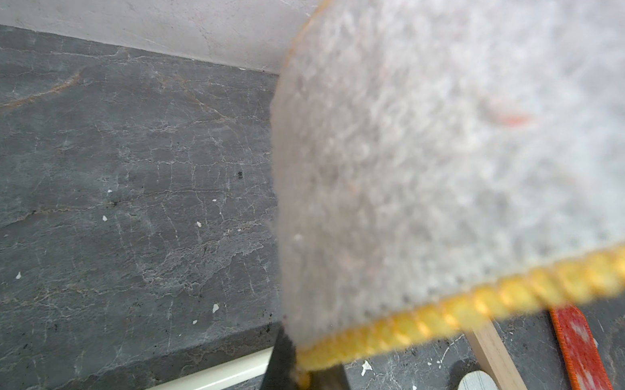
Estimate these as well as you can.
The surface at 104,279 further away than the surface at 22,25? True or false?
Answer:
False.
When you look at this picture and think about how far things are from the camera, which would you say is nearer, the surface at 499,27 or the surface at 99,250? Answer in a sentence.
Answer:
Of the surface at 499,27 and the surface at 99,250, the camera is closer to the surface at 499,27.
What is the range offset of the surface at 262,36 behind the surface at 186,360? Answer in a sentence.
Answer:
Measured from the camera, the surface at 262,36 sits behind the surface at 186,360 by 6.8 inches.
